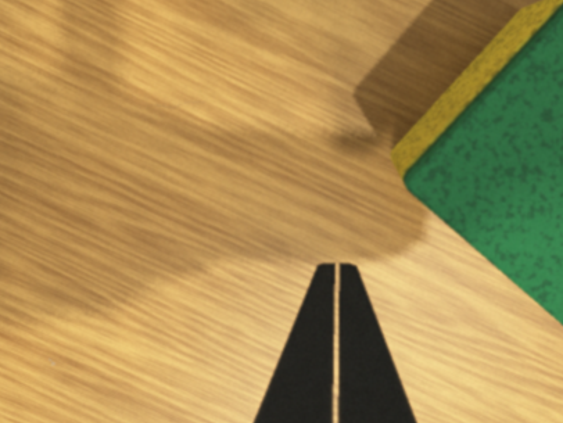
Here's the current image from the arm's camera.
Question: How far does the hand need to go straight ahead to be even with the point at [42, 258]? Answer in a sentence.
Answer: In the gripper's forward direction, the gap from the tips to the point at [42, 258] measures 0.025 m.

Question: In this image, is the point at [121, 205] less than 0.1 m from the tips of the fingers?
Answer: yes

Question: Relative to the gripper, how far over to the left or right is the point at [42, 258]? Answer in a sentence.
Answer: Seen from the wrist camera, the point at [42, 258] is offset from the fingertips by 0.104 m left.

